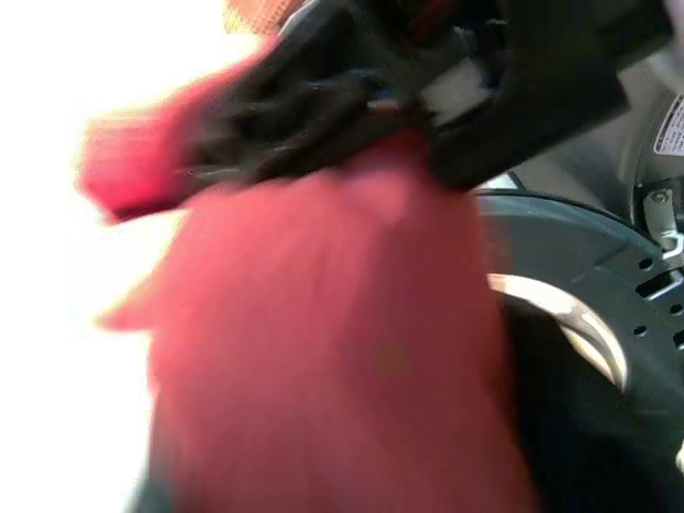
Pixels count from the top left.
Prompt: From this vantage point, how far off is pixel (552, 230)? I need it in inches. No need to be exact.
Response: 12 inches

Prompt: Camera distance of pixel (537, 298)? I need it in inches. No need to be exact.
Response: 13 inches

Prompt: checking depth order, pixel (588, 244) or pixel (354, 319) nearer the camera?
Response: pixel (354, 319)

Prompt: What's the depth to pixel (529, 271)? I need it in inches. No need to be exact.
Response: 13 inches

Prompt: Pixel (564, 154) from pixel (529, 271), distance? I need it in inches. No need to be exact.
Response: 4 inches

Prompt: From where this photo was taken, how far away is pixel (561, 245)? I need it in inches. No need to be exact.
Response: 12 inches

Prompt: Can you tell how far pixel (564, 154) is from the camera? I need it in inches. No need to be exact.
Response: 13 inches

